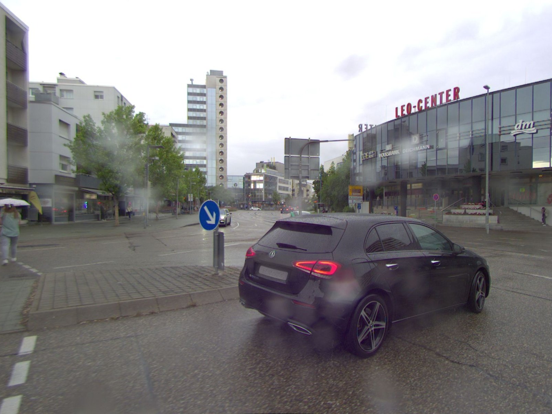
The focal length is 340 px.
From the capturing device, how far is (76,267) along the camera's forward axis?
835 cm

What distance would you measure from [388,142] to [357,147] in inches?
328

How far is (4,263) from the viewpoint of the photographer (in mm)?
8761

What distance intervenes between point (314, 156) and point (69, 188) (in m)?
22.6

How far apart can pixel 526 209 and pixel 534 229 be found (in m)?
6.79

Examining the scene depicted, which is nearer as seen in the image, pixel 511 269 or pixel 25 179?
pixel 511 269

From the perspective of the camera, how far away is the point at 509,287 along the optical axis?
6.75 metres

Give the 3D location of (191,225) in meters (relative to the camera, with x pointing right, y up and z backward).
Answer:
(-1.63, -0.35, -6.57)

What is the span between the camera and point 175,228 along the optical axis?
21.4 feet

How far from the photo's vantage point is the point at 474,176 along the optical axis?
1362 inches

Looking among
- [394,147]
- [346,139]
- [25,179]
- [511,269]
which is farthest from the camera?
[394,147]

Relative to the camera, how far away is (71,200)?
30.6 m

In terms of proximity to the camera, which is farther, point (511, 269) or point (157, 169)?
point (157, 169)

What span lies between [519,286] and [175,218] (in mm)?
6968

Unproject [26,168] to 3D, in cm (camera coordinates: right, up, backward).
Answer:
(-1911, 280, -2647)

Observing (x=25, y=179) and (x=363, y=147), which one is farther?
(x=363, y=147)

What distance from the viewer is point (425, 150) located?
3165 cm

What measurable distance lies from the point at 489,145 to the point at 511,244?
17914 millimetres

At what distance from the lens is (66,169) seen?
97.8 feet

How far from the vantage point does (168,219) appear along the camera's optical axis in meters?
6.41

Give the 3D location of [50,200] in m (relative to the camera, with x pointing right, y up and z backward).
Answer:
(-17.63, 0.45, -27.02)

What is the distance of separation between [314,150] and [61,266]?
15.9m

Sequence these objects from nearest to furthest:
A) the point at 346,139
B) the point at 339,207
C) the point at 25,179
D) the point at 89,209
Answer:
the point at 346,139 → the point at 25,179 → the point at 89,209 → the point at 339,207
